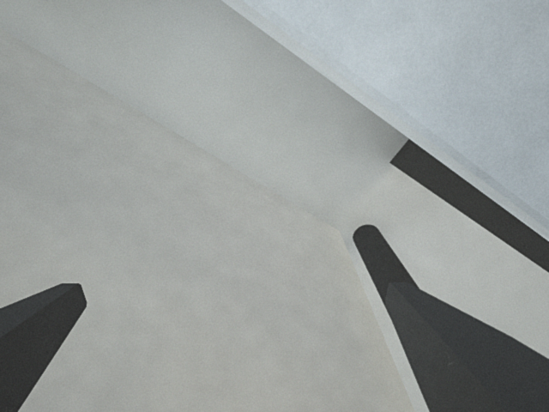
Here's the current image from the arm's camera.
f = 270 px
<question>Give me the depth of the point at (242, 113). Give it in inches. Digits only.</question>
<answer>29.6</answer>
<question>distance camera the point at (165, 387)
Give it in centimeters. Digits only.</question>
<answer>24.2</answer>
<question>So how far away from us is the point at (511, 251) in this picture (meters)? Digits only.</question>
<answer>0.915</answer>
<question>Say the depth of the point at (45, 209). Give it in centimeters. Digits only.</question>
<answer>32.2</answer>
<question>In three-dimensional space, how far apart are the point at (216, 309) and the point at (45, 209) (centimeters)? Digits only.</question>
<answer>23.7</answer>
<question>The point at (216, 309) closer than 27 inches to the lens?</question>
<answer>Yes.</answer>
